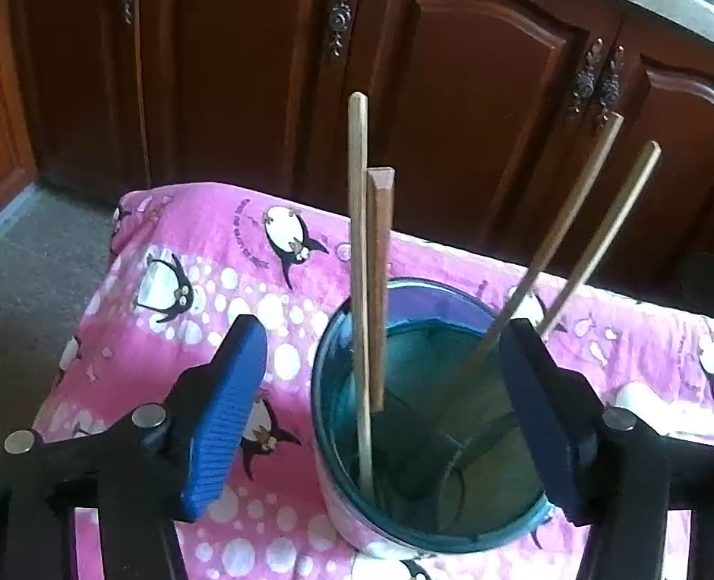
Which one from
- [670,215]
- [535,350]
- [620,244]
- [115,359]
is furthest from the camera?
[620,244]

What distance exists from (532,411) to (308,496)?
212mm

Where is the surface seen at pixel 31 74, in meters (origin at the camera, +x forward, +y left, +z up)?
(0.789, 0.754, 0.450)

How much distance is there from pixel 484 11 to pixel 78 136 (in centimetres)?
89.9

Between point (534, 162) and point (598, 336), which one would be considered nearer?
point (598, 336)

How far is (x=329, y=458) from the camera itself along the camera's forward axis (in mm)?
165

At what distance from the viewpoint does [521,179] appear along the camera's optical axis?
2.559 ft

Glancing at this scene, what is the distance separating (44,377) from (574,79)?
110.4 cm

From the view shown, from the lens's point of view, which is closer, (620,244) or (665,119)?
(665,119)

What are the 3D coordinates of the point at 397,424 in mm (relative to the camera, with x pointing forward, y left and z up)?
(227, -19, -68)

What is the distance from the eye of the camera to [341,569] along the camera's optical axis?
243mm

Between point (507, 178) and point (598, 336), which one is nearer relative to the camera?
point (598, 336)

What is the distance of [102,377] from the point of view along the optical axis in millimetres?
288

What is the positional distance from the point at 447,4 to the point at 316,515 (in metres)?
0.66

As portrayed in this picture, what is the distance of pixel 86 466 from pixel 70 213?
1219 millimetres

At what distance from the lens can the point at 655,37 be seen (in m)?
0.53

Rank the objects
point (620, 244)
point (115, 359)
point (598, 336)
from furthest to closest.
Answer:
point (620, 244) → point (598, 336) → point (115, 359)

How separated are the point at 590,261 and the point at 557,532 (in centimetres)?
19.9

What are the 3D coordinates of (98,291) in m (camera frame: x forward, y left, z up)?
(0.347, 0.214, -0.009)

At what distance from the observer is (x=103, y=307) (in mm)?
340

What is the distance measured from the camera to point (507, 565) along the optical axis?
0.25m

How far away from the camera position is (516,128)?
71.0cm

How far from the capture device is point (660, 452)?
0.07 m
